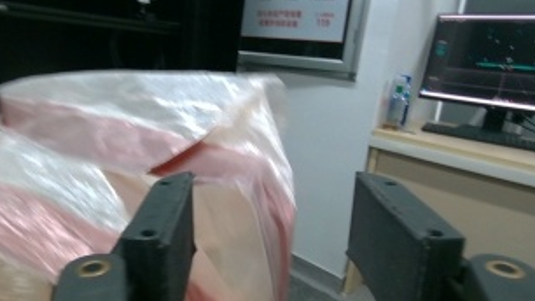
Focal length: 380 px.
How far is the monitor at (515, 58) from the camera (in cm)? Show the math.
Real size ≈ 35.8 cm
Endpoints: (515, 14), (515, 111)
Size in pixels = 111 - 14 = 97 px
Distance = focal length × real size / size in pixels = 380 × 35.8 / 97 = 140.2 cm
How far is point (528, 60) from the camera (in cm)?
140.4
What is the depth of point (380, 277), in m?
0.087
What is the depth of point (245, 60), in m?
1.744
